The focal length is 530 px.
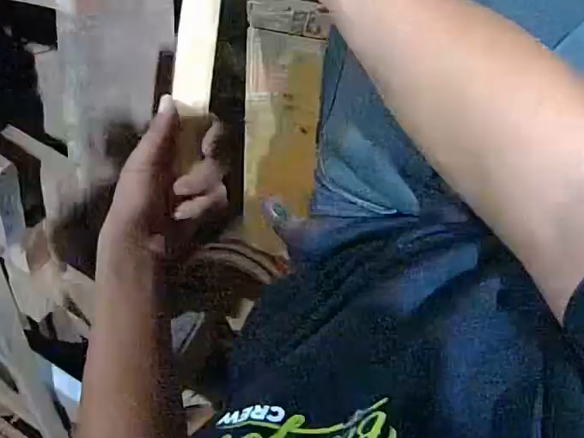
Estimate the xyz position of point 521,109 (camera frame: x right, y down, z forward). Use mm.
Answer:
(101, -47, 214)

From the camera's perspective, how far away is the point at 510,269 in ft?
0.800

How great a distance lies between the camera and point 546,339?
0.685ft

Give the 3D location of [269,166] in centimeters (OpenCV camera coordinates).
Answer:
(-2.6, -6.0, 60.5)

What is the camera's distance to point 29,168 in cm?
78.4

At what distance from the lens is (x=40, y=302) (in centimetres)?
91.9

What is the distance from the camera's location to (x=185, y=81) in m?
0.391

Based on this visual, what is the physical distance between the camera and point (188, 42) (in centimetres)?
38.1

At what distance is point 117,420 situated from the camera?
401mm

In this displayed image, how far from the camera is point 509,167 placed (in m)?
0.224

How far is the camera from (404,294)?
0.861 feet
